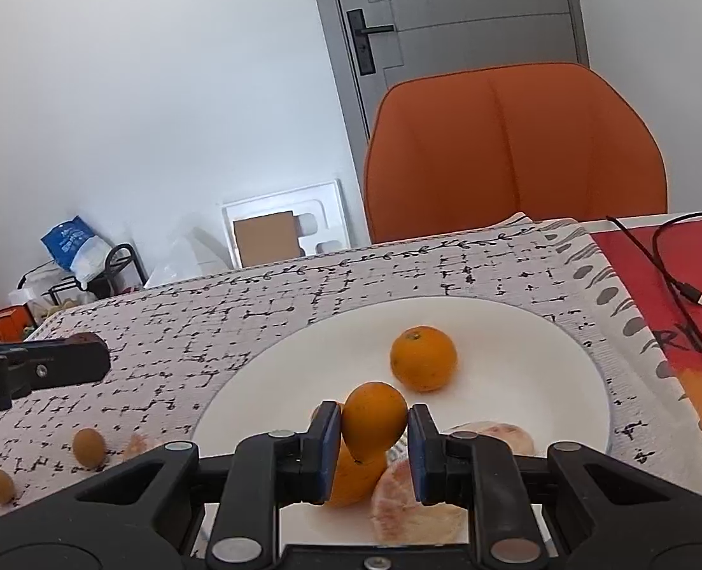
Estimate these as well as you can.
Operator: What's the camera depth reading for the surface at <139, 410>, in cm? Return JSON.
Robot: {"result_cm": 31.9}
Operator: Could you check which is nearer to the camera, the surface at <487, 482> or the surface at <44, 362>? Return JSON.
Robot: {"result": "surface at <487, 482>"}
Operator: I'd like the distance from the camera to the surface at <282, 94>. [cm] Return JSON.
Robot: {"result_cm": 158.2}
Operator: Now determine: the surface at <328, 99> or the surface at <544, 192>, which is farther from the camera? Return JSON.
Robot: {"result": "surface at <328, 99>"}
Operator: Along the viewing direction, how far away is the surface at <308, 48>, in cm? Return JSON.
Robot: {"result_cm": 149.9}
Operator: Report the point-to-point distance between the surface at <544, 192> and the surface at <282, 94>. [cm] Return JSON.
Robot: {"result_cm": 116.2}
